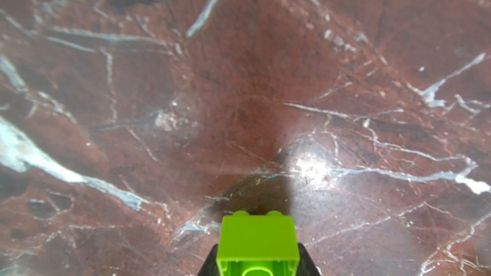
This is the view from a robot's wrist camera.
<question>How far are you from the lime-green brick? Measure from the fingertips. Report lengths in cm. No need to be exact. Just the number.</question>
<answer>2</answer>
